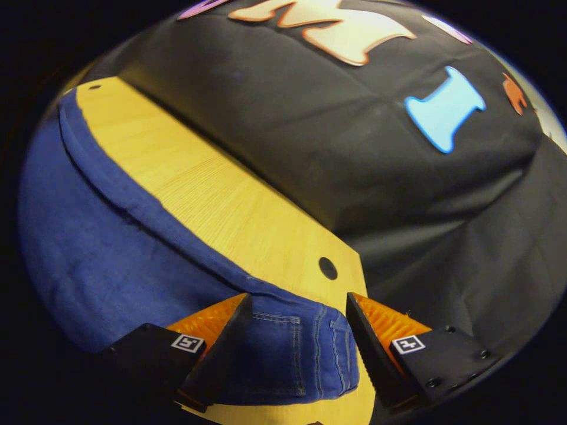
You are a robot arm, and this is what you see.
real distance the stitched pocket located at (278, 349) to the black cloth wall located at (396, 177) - 0.398 meters
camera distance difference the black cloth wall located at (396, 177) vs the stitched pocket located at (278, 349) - 0.181 meters
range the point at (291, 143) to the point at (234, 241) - 0.214 meters
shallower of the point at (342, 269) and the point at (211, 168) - The point at (211, 168)
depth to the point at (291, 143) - 0.317 meters
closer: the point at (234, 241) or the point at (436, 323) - The point at (234, 241)
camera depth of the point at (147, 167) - 0.213 meters
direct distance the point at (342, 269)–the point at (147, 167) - 0.428 meters
